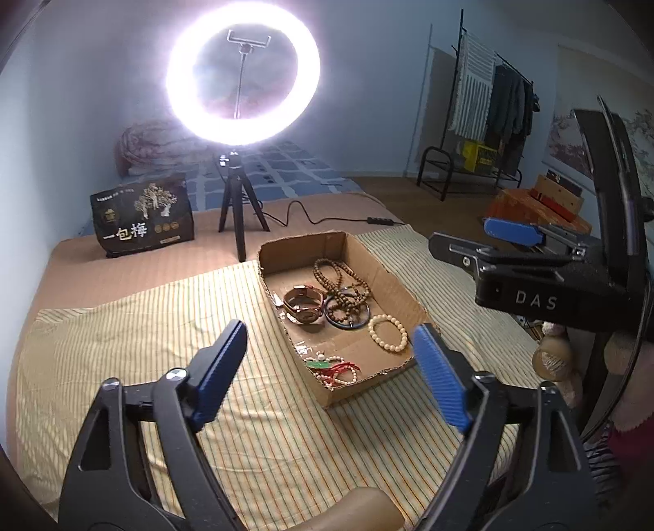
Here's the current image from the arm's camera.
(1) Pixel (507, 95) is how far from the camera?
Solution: 54.4 in
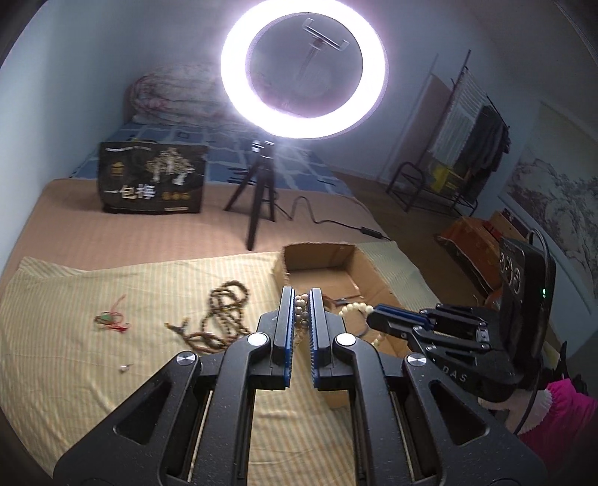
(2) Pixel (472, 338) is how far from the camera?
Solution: 5.8 in
